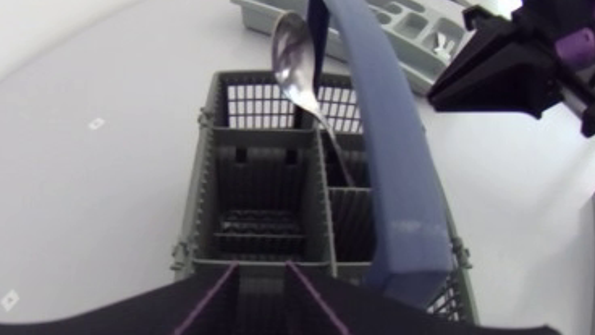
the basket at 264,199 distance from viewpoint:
12 inches
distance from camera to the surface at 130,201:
13 inches
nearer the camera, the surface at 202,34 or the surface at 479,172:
the surface at 479,172
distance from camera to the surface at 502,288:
12 inches
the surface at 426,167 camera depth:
3 inches
